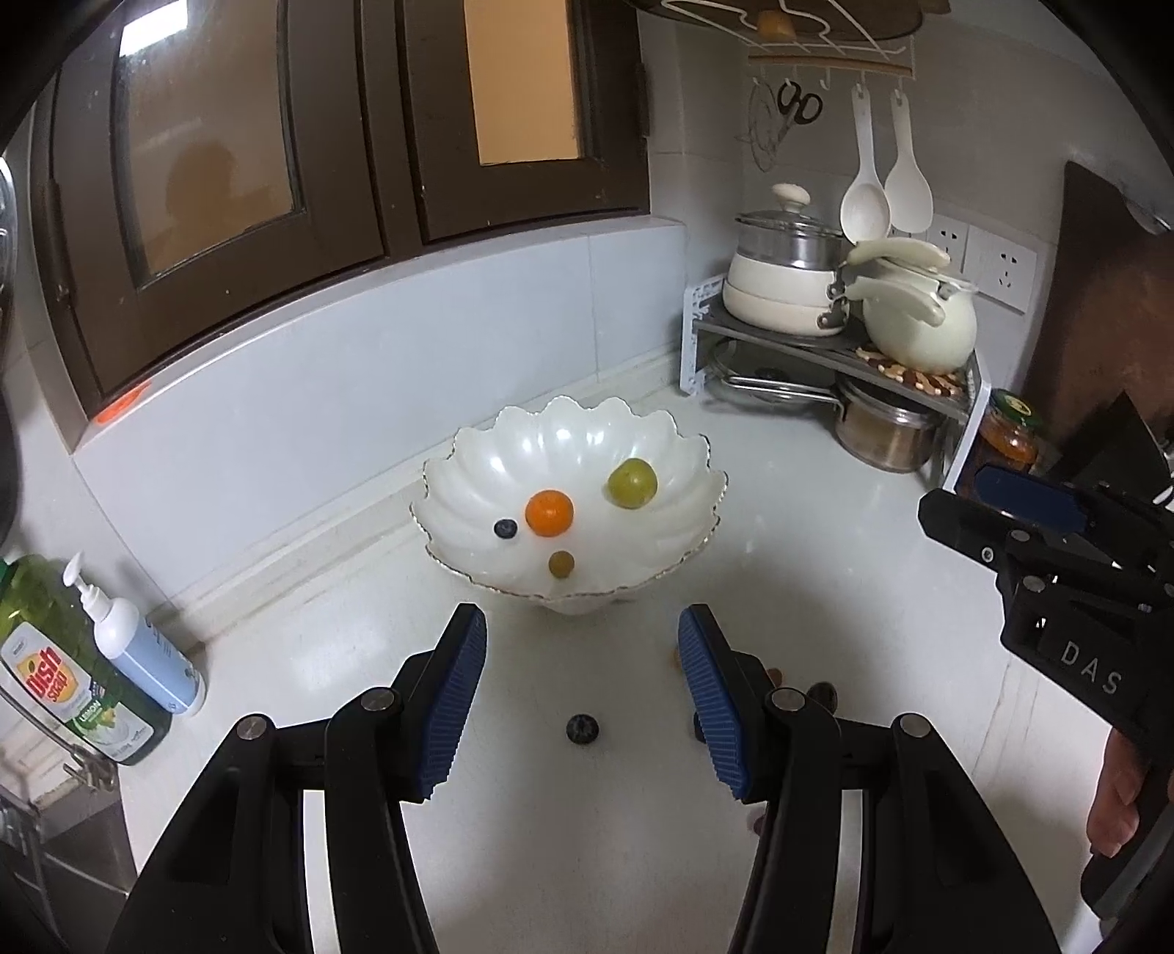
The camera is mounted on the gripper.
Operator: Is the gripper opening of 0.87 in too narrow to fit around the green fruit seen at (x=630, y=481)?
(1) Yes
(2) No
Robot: (1)
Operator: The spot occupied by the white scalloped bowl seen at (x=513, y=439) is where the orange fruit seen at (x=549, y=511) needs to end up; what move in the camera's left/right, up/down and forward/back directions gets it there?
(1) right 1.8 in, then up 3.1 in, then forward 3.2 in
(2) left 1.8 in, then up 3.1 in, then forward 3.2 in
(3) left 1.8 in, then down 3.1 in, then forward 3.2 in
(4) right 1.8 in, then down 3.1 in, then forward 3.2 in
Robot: (2)
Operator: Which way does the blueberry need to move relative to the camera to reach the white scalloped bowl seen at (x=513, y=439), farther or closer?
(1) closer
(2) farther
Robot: (2)
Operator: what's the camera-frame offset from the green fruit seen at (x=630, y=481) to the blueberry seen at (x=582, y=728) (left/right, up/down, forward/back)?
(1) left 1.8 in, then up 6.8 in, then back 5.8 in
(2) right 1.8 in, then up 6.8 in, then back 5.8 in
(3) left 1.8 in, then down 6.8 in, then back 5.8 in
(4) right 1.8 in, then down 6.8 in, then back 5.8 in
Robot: (3)
